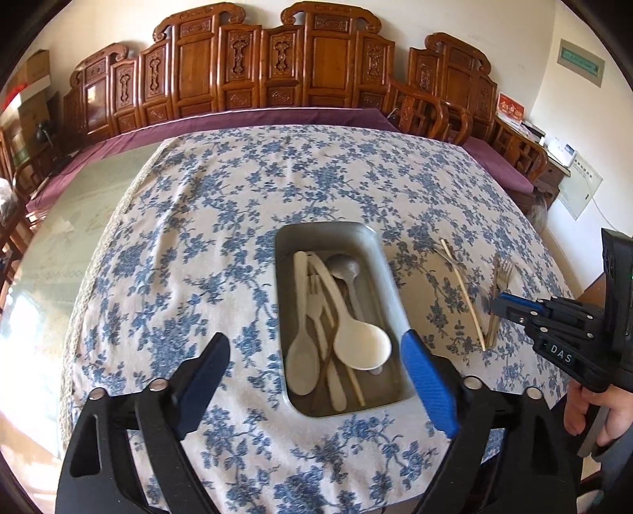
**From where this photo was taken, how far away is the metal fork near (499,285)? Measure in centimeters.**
About 32.2cm.

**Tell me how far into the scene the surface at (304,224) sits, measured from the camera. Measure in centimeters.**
Close to 28.5cm.

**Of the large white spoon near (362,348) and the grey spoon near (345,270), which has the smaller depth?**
The large white spoon is in front.

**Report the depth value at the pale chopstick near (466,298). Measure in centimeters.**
The camera is 30.3cm from the pale chopstick near (466,298).

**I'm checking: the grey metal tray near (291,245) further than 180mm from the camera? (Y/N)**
Y

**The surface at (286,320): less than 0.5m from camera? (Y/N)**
Y

